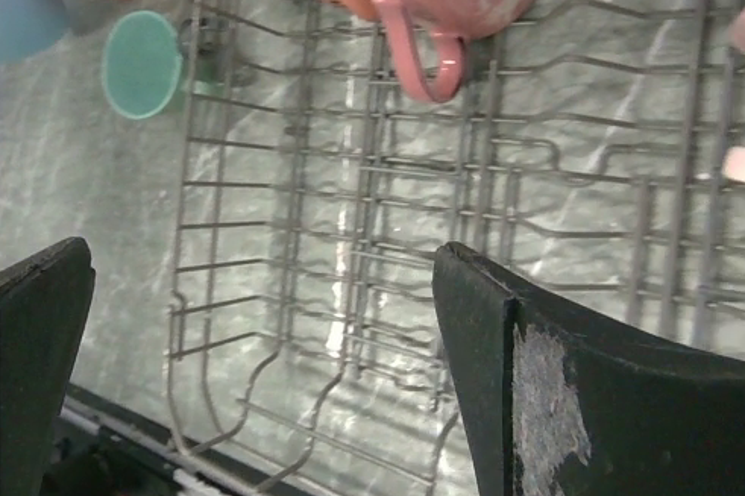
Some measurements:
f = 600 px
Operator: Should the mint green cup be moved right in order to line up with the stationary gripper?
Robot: Yes
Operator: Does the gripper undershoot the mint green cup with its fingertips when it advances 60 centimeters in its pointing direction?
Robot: No
